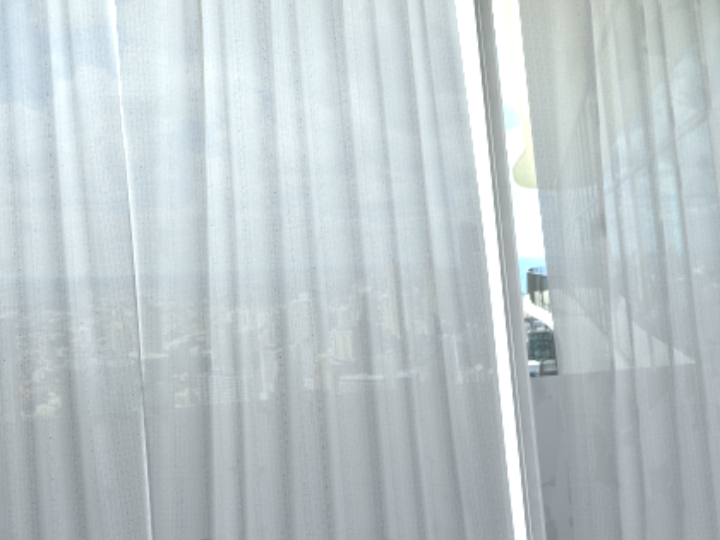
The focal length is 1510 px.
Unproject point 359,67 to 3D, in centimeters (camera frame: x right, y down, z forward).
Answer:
(0, -62, 462)

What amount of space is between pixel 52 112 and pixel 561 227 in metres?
1.61

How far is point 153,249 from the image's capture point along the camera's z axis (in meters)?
4.26

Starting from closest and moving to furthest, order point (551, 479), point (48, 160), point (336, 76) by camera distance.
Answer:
1. point (48, 160)
2. point (336, 76)
3. point (551, 479)

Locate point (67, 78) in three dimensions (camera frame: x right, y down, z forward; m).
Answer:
(-0.81, -0.53, 4.21)

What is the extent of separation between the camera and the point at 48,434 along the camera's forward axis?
4.12m

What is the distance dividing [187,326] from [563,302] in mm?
1191

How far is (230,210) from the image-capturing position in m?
4.36

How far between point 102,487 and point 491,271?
4.63 feet

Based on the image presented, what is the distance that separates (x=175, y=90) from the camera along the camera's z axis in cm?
437

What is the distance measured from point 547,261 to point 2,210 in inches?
65.1

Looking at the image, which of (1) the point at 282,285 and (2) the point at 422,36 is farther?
(2) the point at 422,36

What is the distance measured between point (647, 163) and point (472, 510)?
1.25 m

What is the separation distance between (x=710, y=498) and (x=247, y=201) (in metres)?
1.76

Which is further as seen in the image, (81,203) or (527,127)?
(527,127)

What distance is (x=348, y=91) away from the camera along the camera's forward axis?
14.8 feet

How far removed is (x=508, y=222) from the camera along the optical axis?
481 centimetres

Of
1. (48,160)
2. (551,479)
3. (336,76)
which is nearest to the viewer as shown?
(48,160)

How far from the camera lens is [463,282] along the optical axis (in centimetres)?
464

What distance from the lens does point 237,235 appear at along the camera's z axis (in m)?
4.38

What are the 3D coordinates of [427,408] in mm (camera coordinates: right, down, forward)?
(204, 414, 4551)

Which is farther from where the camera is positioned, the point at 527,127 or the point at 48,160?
the point at 527,127

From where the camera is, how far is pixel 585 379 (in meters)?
4.73
